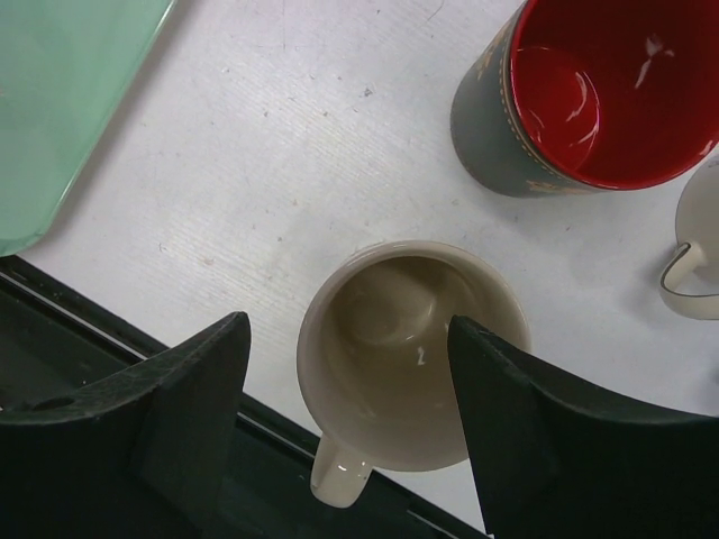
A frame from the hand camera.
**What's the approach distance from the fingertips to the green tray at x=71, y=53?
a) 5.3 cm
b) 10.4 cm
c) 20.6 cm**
c

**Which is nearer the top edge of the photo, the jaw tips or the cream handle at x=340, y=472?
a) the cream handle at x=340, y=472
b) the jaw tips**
b

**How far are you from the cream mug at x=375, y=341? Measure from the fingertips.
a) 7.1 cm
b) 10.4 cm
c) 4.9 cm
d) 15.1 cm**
d

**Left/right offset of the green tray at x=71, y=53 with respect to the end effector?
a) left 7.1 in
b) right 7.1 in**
a

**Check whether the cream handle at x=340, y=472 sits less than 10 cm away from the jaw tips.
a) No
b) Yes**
b

